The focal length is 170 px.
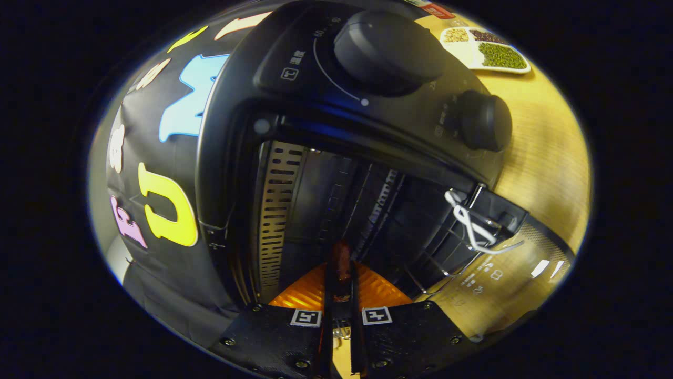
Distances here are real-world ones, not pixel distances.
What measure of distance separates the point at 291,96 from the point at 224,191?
0.136ft

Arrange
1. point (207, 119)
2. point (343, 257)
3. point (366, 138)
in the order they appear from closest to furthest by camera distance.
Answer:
1. point (207, 119)
2. point (366, 138)
3. point (343, 257)

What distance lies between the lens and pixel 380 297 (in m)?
0.081

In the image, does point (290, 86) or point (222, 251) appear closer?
point (290, 86)

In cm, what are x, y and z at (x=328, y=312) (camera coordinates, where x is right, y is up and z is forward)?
(-0.5, -7.0, 6.6)

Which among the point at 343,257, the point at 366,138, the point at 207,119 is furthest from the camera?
the point at 343,257

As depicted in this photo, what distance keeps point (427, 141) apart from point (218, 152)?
0.247 ft

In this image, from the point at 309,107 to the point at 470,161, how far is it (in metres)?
0.085

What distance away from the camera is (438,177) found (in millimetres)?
73

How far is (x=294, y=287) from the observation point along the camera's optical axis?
9.1 centimetres

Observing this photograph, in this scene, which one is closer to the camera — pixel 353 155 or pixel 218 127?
pixel 218 127

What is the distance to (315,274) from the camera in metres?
0.111

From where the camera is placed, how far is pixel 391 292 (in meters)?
0.085

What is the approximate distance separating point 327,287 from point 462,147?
0.122m

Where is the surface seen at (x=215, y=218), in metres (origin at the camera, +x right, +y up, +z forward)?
(-0.046, -0.011, 0.051)

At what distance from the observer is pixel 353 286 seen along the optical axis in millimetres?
92

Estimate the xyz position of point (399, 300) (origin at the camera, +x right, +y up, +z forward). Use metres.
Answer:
(0.036, -0.073, 0.076)

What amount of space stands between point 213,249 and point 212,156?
0.153 ft

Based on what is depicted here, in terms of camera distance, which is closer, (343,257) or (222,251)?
(222,251)

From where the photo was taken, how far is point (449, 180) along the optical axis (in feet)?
0.252

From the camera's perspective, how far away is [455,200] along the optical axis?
83mm

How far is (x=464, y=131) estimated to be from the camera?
0.193 feet
